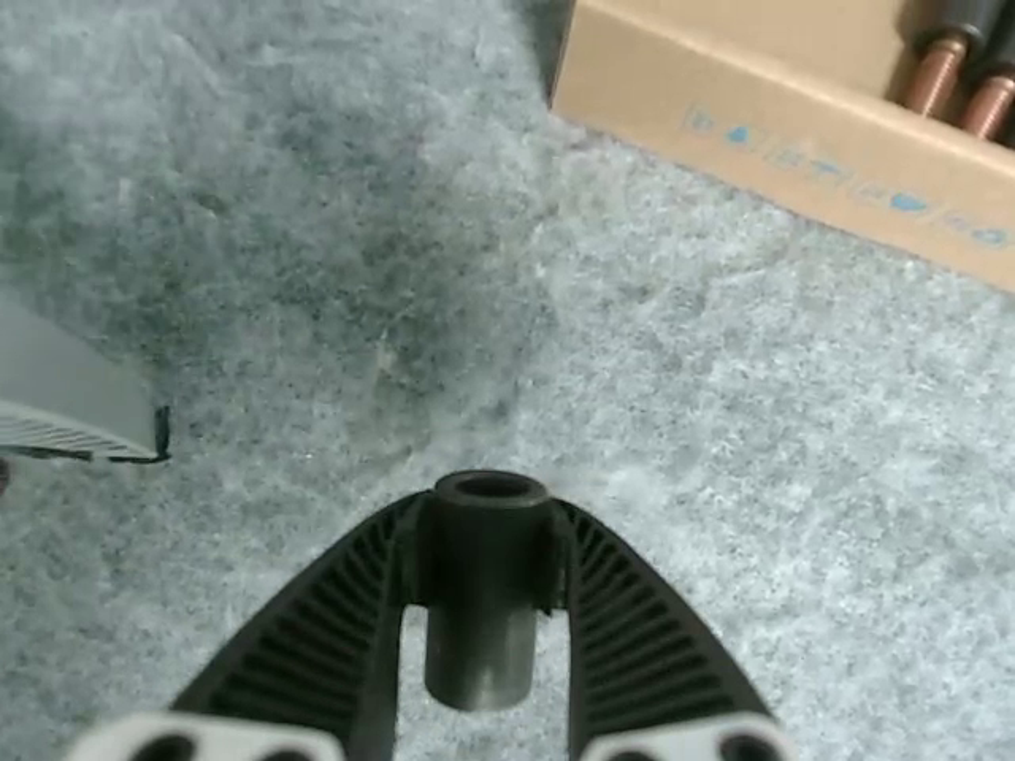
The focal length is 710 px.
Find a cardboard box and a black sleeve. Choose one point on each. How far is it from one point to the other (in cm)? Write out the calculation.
Cardboard box: pixel (762, 126), depth ≈ 16.5 cm
Black sleeve: pixel (479, 611), depth ≈ 11.5 cm
Difference in the image plane ≈ 11.4 cm
Depth difference = 16.5 - 11.5 = 5.0 cm
Total distance = sqrt(difference in the image plane^2 + depth difference^2) = sqrt(11.4^2 + 5.0^2) = 12.4 cm
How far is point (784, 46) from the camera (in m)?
0.201
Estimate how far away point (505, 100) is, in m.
0.192
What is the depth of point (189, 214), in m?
0.182
